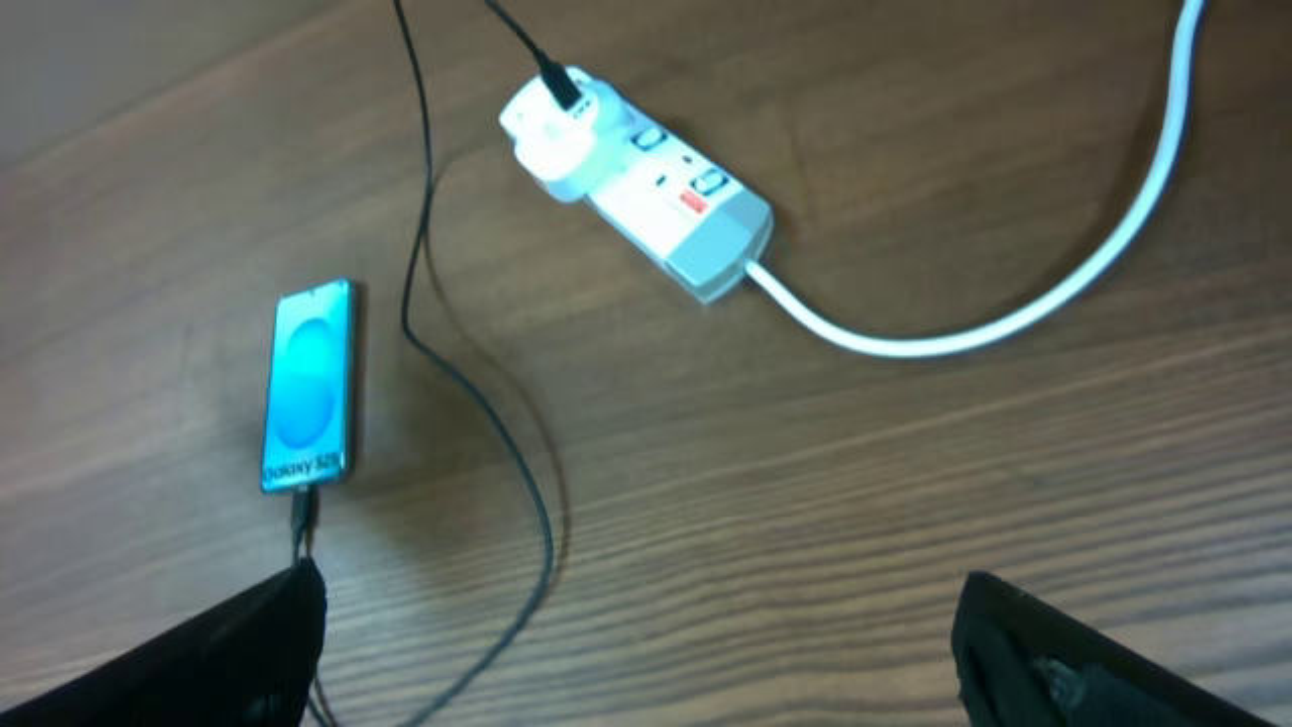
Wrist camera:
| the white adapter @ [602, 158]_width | 6.9 cm. |
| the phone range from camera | 42.5 cm. |
